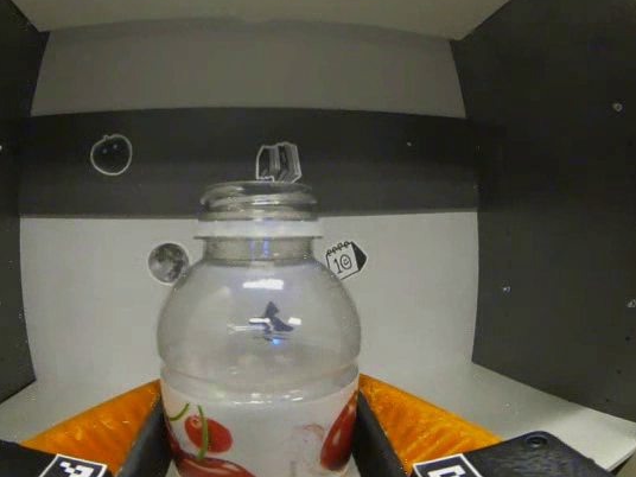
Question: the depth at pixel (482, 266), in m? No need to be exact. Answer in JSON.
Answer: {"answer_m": 0.39}

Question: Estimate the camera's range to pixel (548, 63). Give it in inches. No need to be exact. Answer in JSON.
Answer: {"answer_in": 10}

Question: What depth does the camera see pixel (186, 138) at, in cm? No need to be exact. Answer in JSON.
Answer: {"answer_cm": 31}

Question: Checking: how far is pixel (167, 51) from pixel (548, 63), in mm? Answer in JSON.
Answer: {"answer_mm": 346}

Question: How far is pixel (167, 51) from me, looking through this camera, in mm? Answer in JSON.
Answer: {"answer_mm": 303}

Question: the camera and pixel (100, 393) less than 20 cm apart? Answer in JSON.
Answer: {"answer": false}

